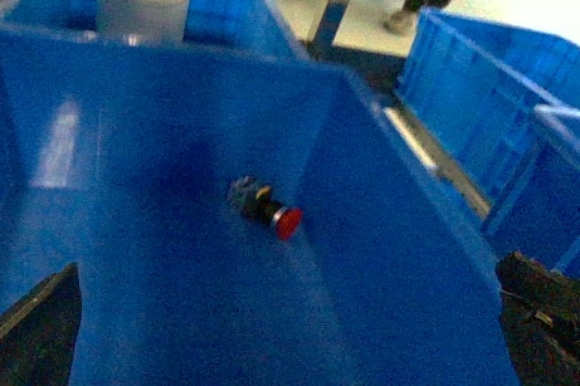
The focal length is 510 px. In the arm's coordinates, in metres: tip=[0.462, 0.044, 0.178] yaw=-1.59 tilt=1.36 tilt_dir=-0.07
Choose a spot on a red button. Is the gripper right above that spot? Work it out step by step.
Red button: at (268, 209)
Going straight down, the gripper lands: below the picture
Offset right in the picture: about 0.086 m
Offset up in the picture: about 0.315 m
Picture right, in the arm's axes = (cos(yaw), sin(yaw)) = (cos(-1.59), sin(-1.59)) = (-0.019, -1.000)
Picture up, in the arm's axes = (-sin(yaw), cos(yaw)) = (1.000, -0.019)
Move = offset right * picture right + offset up * picture up = 0.086 * (-0.019, -1.000) + 0.315 * (1.000, -0.019) = (0.313, -0.092) m
New position = tip + move = (0.462, 0.044) + (0.313, -0.092) = (0.775, -0.048) m
Distance to move = sqrt(0.313^2 + (-0.092)^2) = 0.326 m
Lined up (within 0.02 m)? 0.326 >= 0.02, so no
